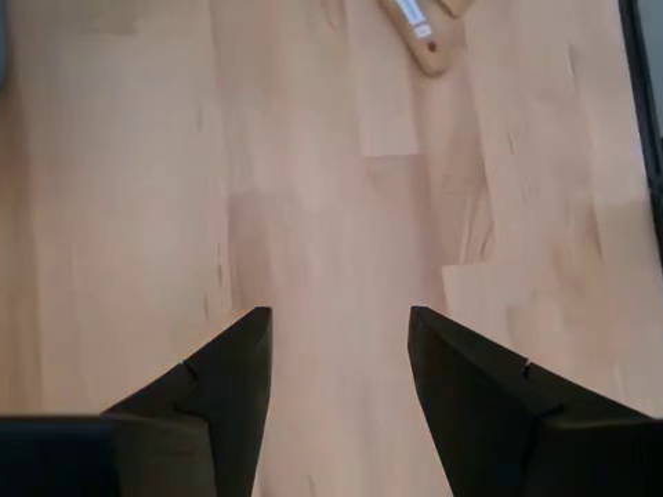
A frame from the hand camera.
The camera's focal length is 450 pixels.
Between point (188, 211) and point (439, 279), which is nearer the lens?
point (188, 211)

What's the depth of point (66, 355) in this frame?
23.8 centimeters

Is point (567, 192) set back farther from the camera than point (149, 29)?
yes

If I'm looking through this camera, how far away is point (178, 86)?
27.1 centimeters

